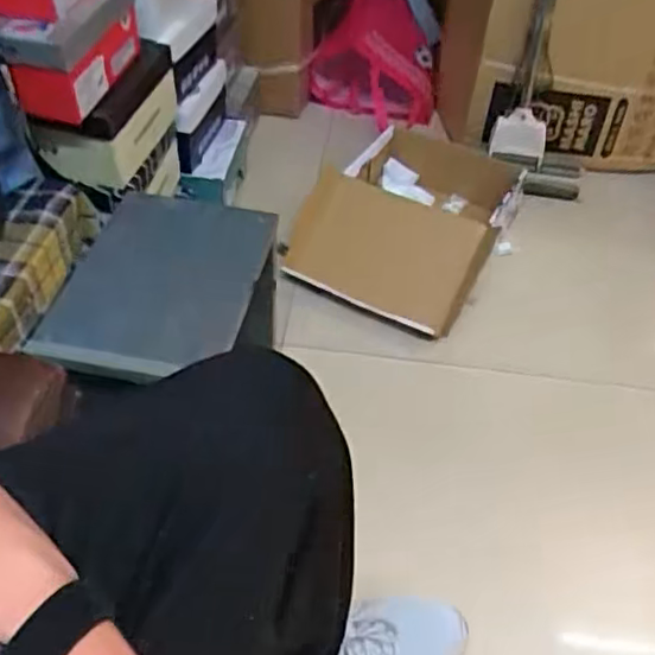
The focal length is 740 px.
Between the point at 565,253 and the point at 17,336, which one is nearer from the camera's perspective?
the point at 17,336

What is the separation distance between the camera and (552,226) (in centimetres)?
143.5

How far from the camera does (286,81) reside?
162.8 centimetres

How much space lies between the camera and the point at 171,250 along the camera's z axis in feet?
3.750

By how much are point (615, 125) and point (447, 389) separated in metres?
0.626

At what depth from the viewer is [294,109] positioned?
5.565 feet

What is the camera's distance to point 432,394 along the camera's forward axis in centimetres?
115.6

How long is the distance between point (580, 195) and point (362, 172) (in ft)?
1.446

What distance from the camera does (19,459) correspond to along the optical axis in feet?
1.305

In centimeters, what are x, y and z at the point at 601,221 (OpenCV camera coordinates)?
(52.3, -20.4, 141.8)

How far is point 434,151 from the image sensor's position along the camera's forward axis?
4.543 feet

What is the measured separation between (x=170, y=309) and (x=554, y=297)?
726mm

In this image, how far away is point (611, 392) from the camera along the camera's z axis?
3.626 ft

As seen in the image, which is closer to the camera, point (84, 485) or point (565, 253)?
point (84, 485)

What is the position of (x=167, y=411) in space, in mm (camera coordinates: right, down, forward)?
(-87, 45, 405)

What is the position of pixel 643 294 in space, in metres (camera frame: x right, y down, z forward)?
(0.586, -0.061, 1.379)

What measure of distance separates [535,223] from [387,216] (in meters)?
0.312

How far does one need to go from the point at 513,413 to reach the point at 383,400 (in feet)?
0.665

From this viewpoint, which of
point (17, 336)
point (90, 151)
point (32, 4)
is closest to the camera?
point (17, 336)

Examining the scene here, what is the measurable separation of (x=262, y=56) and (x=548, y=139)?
64.3cm

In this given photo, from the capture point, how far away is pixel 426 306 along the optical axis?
4.741 ft

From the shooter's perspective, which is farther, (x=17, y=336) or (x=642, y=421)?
(x=642, y=421)

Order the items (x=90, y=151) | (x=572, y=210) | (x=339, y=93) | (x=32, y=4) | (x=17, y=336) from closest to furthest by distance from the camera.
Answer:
(x=17, y=336) < (x=32, y=4) < (x=90, y=151) < (x=572, y=210) < (x=339, y=93)
